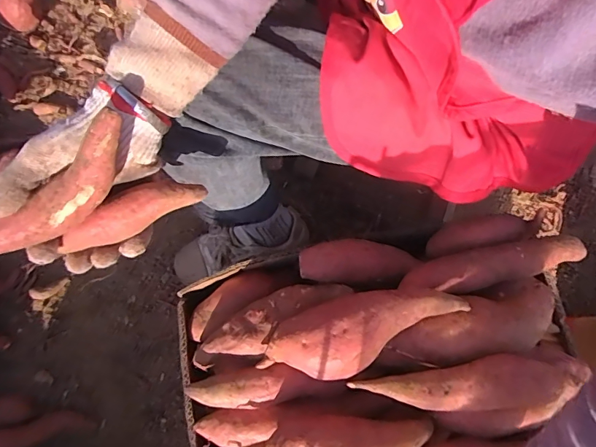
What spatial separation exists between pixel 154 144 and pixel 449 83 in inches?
9.06

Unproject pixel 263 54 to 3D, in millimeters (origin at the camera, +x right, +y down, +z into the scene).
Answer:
(-30, -149, 370)

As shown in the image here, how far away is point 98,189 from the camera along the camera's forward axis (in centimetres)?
31.3

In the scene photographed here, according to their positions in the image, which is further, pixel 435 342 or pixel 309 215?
pixel 309 215

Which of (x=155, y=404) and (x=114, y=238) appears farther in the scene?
(x=155, y=404)

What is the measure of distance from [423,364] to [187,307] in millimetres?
259

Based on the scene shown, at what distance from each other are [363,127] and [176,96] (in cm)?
16.7

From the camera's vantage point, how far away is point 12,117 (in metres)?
0.76

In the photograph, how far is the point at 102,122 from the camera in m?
0.29

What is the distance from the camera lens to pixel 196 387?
42.1cm

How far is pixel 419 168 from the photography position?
0.41 meters

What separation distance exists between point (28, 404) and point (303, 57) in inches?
26.43

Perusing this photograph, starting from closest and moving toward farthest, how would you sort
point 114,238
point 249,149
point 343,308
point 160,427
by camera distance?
point 114,238 → point 343,308 → point 249,149 → point 160,427

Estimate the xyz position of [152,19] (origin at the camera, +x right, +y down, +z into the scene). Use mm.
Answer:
(-110, -154, 313)

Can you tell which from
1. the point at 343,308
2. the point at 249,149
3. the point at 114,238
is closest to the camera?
the point at 114,238

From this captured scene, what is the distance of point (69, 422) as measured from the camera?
2.193 feet

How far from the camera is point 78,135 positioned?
0.32 m

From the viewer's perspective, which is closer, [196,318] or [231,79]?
[231,79]

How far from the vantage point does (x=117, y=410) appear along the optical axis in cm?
68.6

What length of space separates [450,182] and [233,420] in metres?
0.31

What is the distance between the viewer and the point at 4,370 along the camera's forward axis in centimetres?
66.5

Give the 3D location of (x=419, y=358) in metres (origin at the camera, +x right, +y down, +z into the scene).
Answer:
(0.119, 0.133, 0.425)

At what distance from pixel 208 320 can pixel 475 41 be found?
1.227ft
